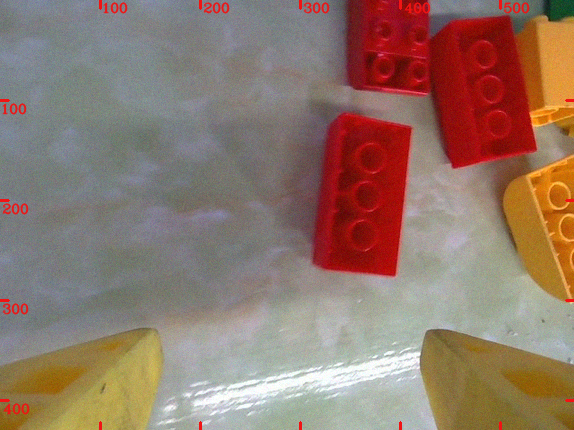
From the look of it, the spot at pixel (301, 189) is 16.1 centimeters from the camera.
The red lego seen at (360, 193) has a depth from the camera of 14.7 centimeters.
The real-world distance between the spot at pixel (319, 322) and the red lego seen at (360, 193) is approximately 6.1 centimeters.
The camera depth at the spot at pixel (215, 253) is 15.2 centimeters.
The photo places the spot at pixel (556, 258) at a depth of 16.1 centimeters.
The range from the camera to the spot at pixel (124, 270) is 14.4 centimeters.
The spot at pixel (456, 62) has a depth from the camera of 15.3 centimeters.
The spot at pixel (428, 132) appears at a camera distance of 17.5 centimeters.
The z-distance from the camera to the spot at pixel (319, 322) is 16.1 centimeters.
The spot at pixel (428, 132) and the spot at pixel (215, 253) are 11.8 centimeters apart.
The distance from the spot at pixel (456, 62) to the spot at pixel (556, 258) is 10.1 centimeters.
